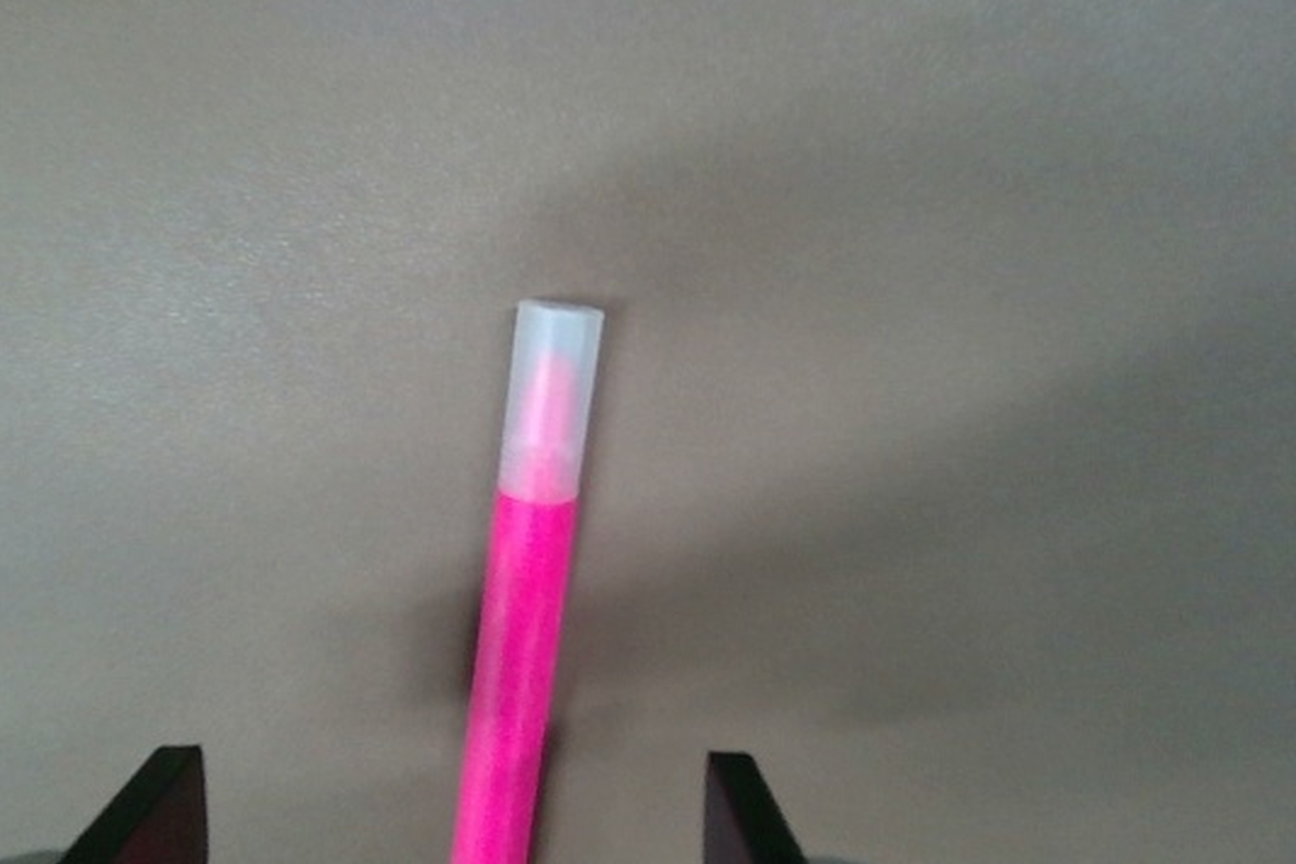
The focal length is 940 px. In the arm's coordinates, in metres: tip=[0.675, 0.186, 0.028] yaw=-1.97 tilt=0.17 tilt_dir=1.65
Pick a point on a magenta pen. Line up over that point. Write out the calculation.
Magenta pen: pixel (525, 656)
Spot straight below the gripper: (485, 726)
Offset right in the picture: about 0.009 m
Offset up in the picture: about 0.016 m
Picture right, in the arm's axes = (cos(yaw), sin(yaw)) = (cos(-1.97), sin(-1.97)) = (-0.389, -0.921)
Picture up, in the arm's axes = (-sin(yaw), cos(yaw)) = (0.921, -0.389)
Move = offset right * picture right + offset up * picture up = 0.009 * (-0.389, -0.921) + 0.016 * (0.921, -0.389) = (0.011, -0.015) m
New position = tip + move = (0.675, 0.186) + (0.011, -0.015) = (0.686, 0.171) m
Distance to move = sqrt(0.011^2 + (-0.015)^2) = 0.019 m
Already lined up (within 0.02 m)? 0.019 < 0.02, so yes
